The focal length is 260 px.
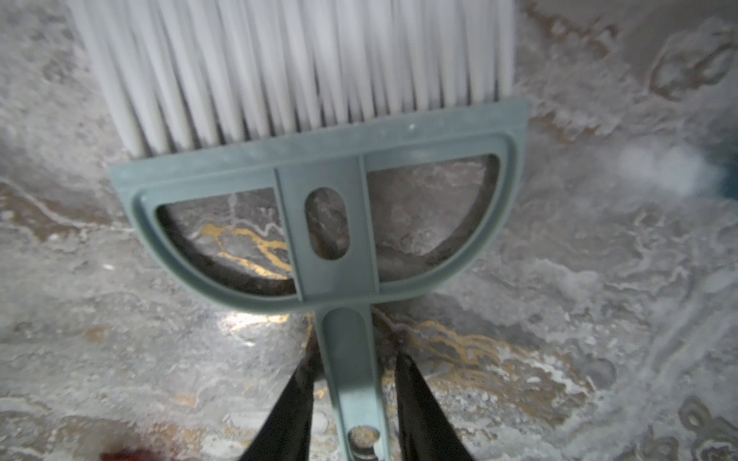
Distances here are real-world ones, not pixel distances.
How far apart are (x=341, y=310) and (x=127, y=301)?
0.241ft

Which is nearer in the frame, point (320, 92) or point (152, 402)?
point (320, 92)

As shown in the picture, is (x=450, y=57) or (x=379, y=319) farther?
(x=379, y=319)

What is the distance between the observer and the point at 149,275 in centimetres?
8.6

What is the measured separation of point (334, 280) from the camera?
83 millimetres

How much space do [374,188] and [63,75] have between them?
0.288ft

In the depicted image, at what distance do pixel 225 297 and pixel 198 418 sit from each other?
5.7 cm

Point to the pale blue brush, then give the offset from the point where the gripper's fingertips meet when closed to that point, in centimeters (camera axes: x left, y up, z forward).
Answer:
[319, 167], offset (0.9, 6.6, -2.0)

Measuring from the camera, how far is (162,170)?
74mm

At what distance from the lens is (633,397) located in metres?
0.101

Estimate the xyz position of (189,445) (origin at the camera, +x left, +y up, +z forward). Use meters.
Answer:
(0.070, -0.088, 0.109)

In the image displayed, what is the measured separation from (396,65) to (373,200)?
35 mm

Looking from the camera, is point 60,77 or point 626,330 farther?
point 626,330

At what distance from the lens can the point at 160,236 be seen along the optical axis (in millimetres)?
80

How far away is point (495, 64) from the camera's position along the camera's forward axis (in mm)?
68

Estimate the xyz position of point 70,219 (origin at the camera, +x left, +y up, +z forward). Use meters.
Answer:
(0.088, 0.001, 0.080)

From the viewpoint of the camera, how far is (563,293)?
8.7 cm

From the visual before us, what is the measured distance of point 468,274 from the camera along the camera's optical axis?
85 mm
